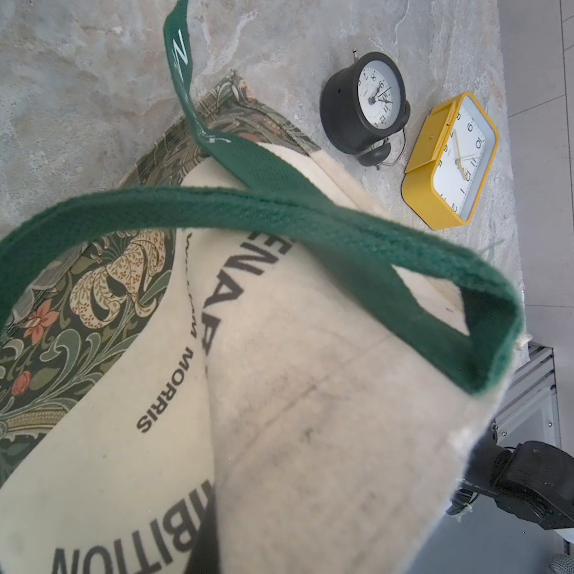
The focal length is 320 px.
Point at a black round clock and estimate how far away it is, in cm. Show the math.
Position in the image: (364, 96)
Edges: (326, 83), (403, 126)
Size in the image = sqrt((403 - 326)**2 + (126 - 83)**2) = 88 px
Physical size ~ 10.2 cm
Depth = focal length * physical size / size in the image = 320 * 10.2 / 88 = 37.1 cm
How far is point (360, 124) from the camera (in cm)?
36.2
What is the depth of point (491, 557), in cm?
56.7
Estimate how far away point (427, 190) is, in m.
0.443
